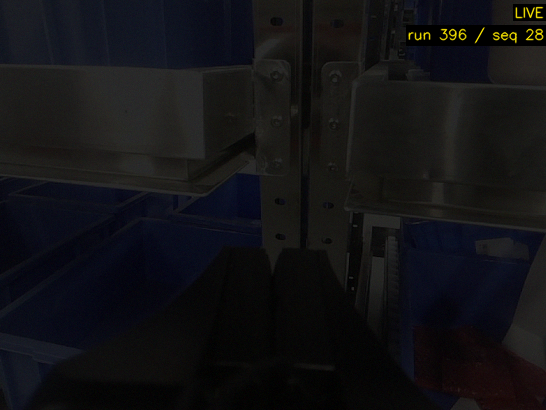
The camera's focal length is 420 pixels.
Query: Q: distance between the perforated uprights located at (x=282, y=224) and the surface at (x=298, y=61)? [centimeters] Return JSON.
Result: {"answer_cm": 19.9}
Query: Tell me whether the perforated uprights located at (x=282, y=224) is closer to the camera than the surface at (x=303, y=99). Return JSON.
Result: {"answer": false}
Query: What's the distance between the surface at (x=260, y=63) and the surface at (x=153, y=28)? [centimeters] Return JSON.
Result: {"answer_cm": 11.1}
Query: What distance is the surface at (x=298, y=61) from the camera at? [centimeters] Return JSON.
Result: {"answer_cm": 42.0}
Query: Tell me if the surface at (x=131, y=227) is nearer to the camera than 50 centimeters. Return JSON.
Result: {"answer": false}
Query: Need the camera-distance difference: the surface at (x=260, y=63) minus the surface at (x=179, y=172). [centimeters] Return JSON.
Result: {"answer_cm": 7.1}
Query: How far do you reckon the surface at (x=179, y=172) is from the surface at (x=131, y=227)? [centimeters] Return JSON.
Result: {"answer_cm": 72.8}
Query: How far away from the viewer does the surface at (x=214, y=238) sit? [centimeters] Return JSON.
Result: {"answer_cm": 101.2}
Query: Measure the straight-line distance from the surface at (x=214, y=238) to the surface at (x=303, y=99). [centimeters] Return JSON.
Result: {"answer_cm": 63.7}
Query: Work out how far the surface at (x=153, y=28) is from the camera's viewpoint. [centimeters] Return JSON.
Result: {"answer_cm": 42.3}
